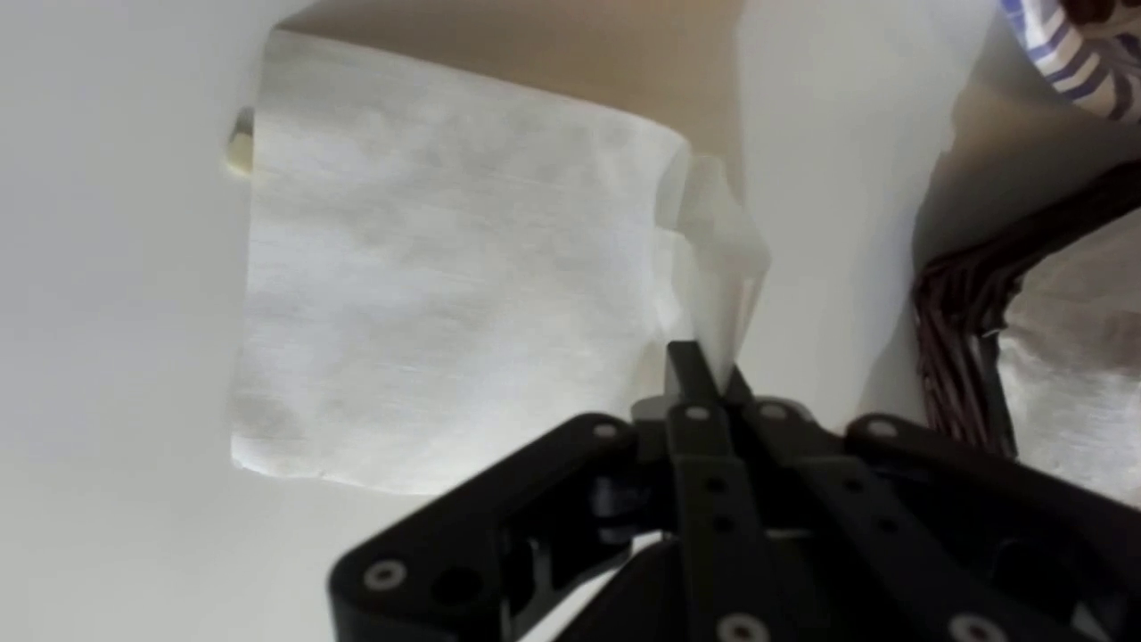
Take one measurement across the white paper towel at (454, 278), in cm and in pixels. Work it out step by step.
True size ≈ 13.2 cm
Endpoints: (249, 249), (747, 320)
Apparent size = √((747 − 249)² + (320 − 249)²) = 503 px
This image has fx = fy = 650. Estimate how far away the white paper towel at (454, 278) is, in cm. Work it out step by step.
Distance = focal length × true size / apparent size = 650 × 13.2 / 503 = 17.1 cm
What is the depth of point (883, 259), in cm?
22.3
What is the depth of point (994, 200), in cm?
22.3
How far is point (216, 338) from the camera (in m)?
0.183
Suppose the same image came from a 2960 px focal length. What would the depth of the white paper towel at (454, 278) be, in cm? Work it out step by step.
Distance = focal length × true size / apparent size = 2960 × 13.2 / 503 = 77.7 cm
